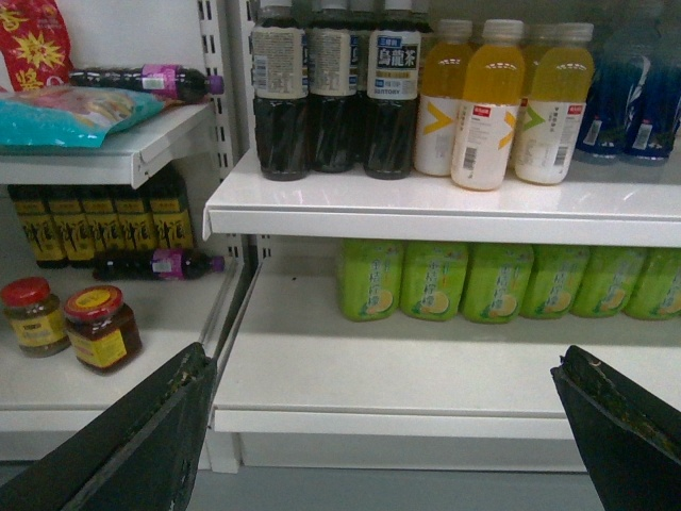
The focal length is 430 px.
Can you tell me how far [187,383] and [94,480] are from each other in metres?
0.028

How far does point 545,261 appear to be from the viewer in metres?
0.679

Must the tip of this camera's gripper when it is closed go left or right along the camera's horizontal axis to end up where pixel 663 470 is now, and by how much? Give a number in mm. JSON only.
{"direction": "right", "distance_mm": 45}

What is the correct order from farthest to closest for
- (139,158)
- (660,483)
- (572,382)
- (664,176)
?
(664,176) → (139,158) → (572,382) → (660,483)

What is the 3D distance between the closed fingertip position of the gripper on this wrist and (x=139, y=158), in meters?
0.454

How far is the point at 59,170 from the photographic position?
17.59 inches

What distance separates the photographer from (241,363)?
2.115 feet

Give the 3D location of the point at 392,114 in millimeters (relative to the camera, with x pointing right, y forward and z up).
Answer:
(54, 529, 184)

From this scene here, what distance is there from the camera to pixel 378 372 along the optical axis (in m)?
0.633

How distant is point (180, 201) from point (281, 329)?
1.066 ft

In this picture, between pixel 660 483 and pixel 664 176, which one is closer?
pixel 660 483

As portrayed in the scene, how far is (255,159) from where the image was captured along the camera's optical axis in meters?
0.639

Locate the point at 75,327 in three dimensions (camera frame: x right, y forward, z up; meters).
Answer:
(-0.373, 0.580, -0.088)

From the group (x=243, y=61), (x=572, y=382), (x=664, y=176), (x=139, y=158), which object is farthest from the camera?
(x=243, y=61)

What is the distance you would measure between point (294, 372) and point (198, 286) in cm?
29.5

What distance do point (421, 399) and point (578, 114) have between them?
0.418m

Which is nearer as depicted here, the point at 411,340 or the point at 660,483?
the point at 660,483

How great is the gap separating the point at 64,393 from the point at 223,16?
0.638 m

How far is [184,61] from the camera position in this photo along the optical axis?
73.0 cm

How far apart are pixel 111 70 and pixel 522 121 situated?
25.39 inches

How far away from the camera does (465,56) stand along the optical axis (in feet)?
1.676

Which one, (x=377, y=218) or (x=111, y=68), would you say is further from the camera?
(x=111, y=68)

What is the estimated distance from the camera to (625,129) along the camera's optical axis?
0.643 m

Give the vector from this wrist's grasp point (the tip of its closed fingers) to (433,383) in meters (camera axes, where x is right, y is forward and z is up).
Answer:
(0.114, 0.516, -0.151)

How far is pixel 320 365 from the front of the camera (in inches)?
25.36

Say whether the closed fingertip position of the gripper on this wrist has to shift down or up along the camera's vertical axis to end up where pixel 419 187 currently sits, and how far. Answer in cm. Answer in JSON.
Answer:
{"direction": "up", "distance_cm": 11.9}

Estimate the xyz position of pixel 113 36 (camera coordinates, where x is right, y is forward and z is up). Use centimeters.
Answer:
(-38.6, 70.0, 37.3)
